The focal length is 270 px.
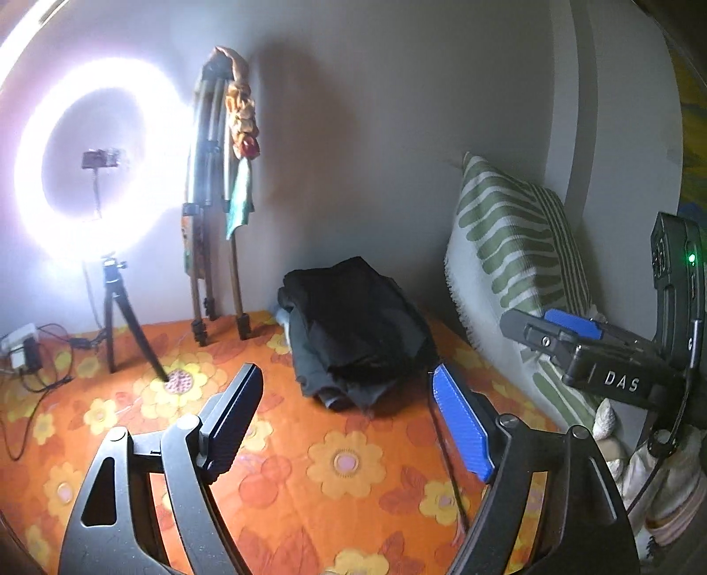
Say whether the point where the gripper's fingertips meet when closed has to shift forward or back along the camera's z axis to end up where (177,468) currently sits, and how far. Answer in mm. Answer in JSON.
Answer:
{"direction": "back", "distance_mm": 81}

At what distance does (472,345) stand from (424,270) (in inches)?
8.92

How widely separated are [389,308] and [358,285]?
0.082m

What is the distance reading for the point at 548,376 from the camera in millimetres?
428

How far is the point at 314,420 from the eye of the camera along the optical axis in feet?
1.113

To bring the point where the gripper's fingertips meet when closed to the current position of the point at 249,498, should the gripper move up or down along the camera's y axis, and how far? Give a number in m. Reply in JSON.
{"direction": "down", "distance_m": 0.193}

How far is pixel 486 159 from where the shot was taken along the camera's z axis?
619mm

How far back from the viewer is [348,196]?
0.515m

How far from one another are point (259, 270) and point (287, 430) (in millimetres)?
305

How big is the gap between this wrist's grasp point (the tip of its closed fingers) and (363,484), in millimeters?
231

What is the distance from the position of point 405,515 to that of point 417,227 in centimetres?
56.9

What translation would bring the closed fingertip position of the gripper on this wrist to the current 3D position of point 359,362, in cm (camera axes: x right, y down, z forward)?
(1.3, 5.6, 22.0)

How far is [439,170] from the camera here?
22.51 inches

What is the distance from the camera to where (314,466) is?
276 millimetres

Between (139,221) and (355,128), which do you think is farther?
(355,128)

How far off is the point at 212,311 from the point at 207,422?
472 mm

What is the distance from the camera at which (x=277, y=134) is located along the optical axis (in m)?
0.406

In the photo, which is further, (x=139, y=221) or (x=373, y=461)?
(x=139, y=221)

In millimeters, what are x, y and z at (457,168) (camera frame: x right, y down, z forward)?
(268, -310, 591)

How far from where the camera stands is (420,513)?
22.7cm

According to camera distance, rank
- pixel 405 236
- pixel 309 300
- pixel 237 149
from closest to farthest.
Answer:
pixel 237 149 < pixel 309 300 < pixel 405 236

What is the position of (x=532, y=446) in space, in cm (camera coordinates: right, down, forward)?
(5.3, 4.4, 5.6)

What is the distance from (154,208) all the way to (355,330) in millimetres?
392

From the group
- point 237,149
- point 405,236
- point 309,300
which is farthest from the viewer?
point 405,236

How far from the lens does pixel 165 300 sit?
44.1cm

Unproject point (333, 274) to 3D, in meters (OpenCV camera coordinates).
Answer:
(-0.031, -0.037, 0.522)

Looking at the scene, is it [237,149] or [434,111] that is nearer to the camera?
[237,149]
